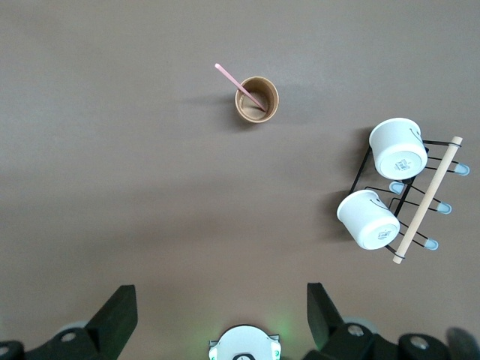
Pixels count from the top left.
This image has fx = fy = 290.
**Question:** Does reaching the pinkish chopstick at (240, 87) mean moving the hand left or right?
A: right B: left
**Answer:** A

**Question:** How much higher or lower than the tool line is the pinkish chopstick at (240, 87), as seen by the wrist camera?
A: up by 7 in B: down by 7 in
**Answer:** A

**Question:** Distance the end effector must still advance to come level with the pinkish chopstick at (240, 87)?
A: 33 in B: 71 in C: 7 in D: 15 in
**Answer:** D

